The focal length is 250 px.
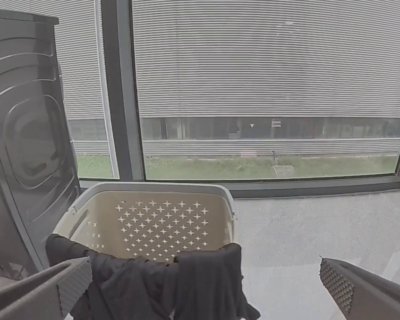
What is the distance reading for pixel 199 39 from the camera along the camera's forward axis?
0.964 meters

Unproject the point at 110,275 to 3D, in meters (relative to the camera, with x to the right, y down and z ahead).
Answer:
(-0.160, 0.211, 0.412)

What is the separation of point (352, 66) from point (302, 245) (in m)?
0.834

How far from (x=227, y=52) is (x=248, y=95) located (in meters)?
0.212

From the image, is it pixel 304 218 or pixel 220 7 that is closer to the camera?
pixel 220 7

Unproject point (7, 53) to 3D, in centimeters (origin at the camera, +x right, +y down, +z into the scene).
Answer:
(-50.1, -26.6, 49.9)

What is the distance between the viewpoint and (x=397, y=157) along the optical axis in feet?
3.861

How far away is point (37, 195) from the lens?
66.7 centimetres

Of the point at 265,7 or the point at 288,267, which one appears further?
the point at 265,7

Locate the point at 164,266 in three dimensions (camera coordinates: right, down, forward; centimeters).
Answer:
(-6.5, 19.7, 43.5)

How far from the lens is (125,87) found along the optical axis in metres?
0.947

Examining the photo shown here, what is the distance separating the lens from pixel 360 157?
1181 millimetres

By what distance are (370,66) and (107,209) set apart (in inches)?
49.81

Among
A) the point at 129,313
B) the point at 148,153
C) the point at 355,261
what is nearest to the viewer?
the point at 129,313

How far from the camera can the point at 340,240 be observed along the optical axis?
88.5 cm

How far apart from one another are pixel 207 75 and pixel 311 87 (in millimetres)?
485

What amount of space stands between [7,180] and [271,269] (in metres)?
0.843

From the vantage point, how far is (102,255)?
0.435 metres

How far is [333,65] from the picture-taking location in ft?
3.246

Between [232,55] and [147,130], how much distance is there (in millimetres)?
521

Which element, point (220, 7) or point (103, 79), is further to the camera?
point (103, 79)

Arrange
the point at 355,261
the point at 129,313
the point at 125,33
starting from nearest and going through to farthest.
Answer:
1. the point at 129,313
2. the point at 355,261
3. the point at 125,33

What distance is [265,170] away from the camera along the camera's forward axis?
4.011 ft
